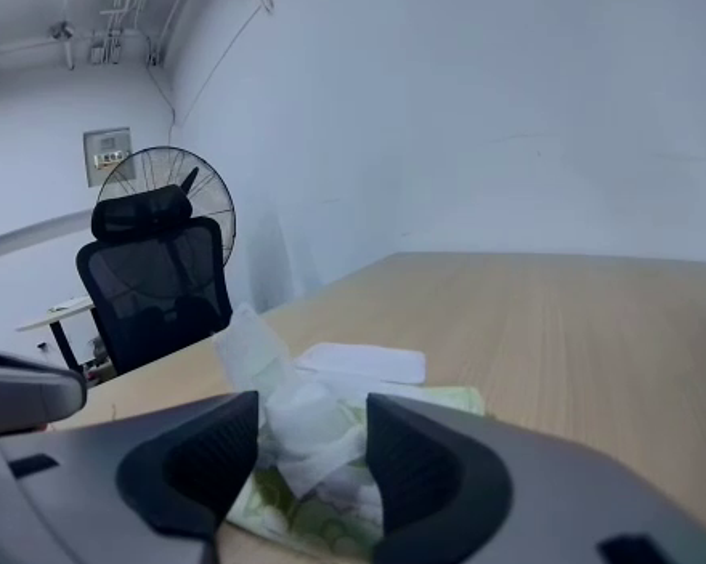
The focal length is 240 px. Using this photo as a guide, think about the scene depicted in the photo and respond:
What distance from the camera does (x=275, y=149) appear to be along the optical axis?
3.418 ft

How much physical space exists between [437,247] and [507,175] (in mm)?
286

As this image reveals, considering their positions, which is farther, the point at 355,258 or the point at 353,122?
the point at 355,258

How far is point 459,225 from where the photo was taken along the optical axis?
67.7cm

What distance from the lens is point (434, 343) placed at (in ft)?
0.903

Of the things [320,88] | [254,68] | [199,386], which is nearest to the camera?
[199,386]

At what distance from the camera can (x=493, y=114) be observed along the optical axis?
516mm

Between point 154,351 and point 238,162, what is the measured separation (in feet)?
3.758

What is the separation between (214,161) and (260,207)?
2.171 feet

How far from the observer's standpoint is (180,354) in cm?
30.2

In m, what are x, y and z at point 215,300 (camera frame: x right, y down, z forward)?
(-0.488, 0.068, 0.782)

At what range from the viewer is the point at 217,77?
3.753 ft

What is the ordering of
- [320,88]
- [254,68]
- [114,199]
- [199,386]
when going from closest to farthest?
1. [199,386]
2. [114,199]
3. [320,88]
4. [254,68]

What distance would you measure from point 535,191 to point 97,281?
1308 mm

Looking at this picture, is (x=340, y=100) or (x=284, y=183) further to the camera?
(x=284, y=183)

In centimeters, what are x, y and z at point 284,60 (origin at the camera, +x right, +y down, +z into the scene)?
(-27.4, -99.5, 82.2)

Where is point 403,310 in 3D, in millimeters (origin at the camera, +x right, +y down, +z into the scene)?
(78, 43, 373)

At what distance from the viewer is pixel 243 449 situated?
0.257ft

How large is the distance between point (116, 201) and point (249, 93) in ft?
2.960

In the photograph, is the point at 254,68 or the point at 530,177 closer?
the point at 530,177

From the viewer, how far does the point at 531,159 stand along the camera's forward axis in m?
0.504

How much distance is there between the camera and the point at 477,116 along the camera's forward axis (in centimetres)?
54.2

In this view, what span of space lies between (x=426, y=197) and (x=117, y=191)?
137.7 cm
